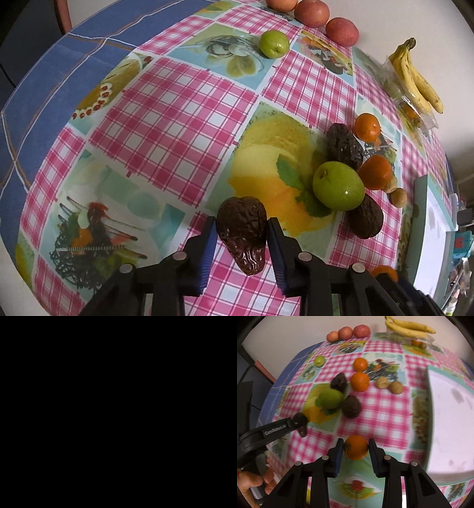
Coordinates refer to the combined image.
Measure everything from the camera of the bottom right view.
How far is the orange at (356, 447) away from the spot at (354, 357)?
[A] 252 mm
[B] 529 mm
[C] 120 mm
[D] 1114 mm
Answer:
A
Which lies at a shorter distance from the camera: the orange at (356, 447) or the spot at (339, 399)?
[A] the orange at (356, 447)
[B] the spot at (339, 399)
Answer:
A
How far is it from the spot at (339, 399) over to the spot at (427, 437)?
[A] 94 mm
[B] 171 mm
[C] 310 mm
[D] 565 mm
Answer:
B
What is the depth value of the spot at (406, 380)?
[A] 48 mm
[B] 164 mm
[C] 26 mm
[D] 89 mm
Answer:
B
Give the 3D distance separating the spot at (406, 380) and the spot at (341, 436).
[A] 179 mm
[B] 1533 mm
[C] 366 mm
[D] 749 mm
Answer:
A
Estimate depth: the spot at (297, 370).
[A] 154 mm
[B] 73 mm
[C] 322 mm
Answer:
C
